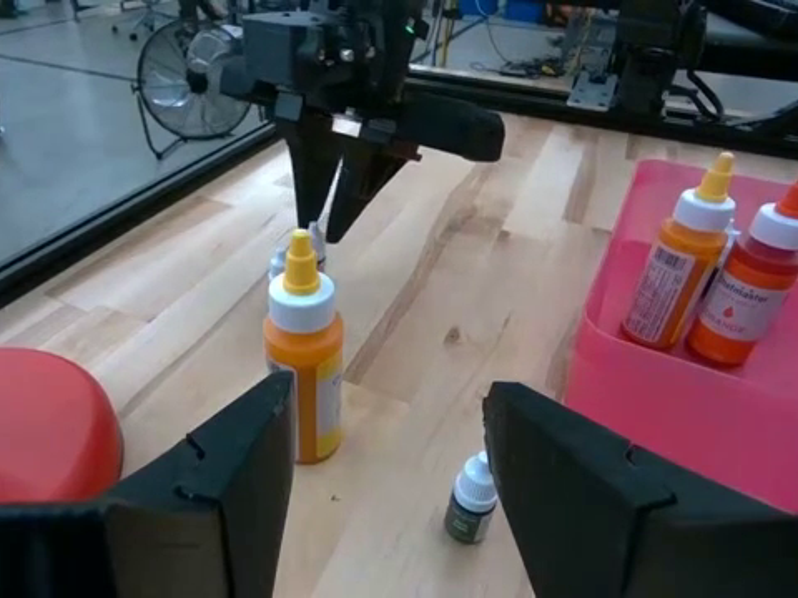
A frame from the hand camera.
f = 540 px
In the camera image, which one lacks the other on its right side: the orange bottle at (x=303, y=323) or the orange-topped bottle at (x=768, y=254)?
the orange-topped bottle
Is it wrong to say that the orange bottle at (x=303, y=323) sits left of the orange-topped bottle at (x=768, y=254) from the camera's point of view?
no
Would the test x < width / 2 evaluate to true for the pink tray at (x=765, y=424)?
no
